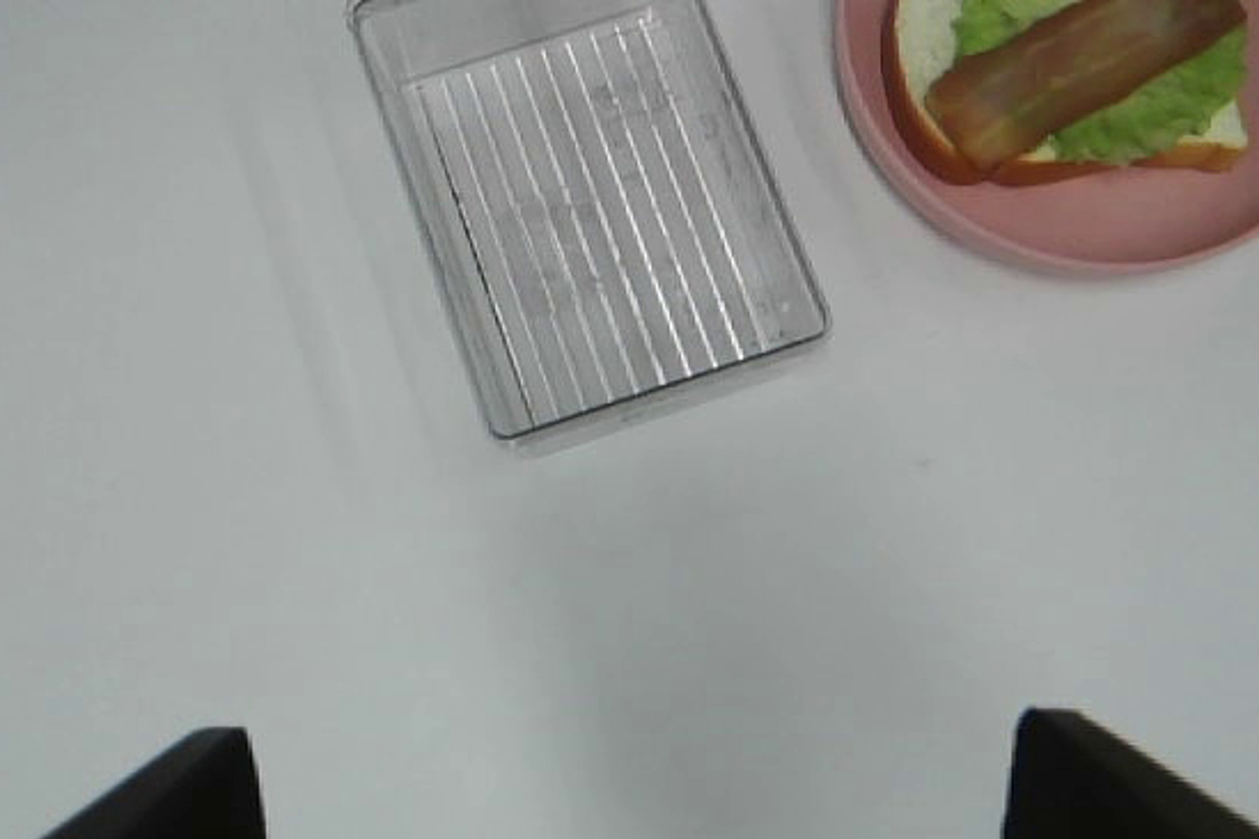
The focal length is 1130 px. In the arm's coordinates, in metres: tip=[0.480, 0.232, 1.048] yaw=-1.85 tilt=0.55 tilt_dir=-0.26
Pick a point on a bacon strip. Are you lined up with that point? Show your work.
Bacon strip: pixel (1083, 58)
Going straight down, the gripper lands at: (618, 738)
Offset right in the picture ~ 0.178 m
Offset up in the picture ~ 0.267 m
Picture right, in the arm's axes = (cos(yaw), sin(yaw)) = (cos(-1.85), sin(-1.85)) = (-0.276, -0.961)
Picture up, in the arm's axes = (-sin(yaw), cos(yaw)) = (0.961, -0.276)
Move = offset right * picture right + offset up * picture up = 0.178 * (-0.276, -0.961) + 0.267 * (0.961, -0.276) = (0.207, -0.245) m
New position = tip + move = (0.480, 0.232) + (0.207, -0.245) = (0.687, -0.013) m
Distance to move = sqrt(0.207**2 + (-0.245)**2) = 0.321 m
Lined up (within 0.02 m)? 0.321 >= 0.02, so no
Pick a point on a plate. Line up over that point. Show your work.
Plate: pixel (1129, 218)
Going straight down, the gripper lands at: (618, 738)
Offset right in the picture ~ 0.205 m
Offset up in the picture ~ 0.212 m
Picture right, in the arm's axes = (cos(yaw), sin(yaw)) = (cos(-1.85), sin(-1.85)) = (-0.276, -0.961)
Picture up, in the arm's axes = (-sin(yaw), cos(yaw)) = (0.961, -0.276)
Move = offset right * picture right + offset up * picture up = 0.205 * (-0.276, -0.961) + 0.212 * (0.961, -0.276) = (0.147, -0.256) m
New position = tip + move = (0.480, 0.232) + (0.147, -0.256) = (0.627, -0.024) m
Distance to move = sqrt(0.147**2 + (-0.256)**2) = 0.295 m
Lined up already (within 0.02 m)? 0.295 >= 0.02, so no
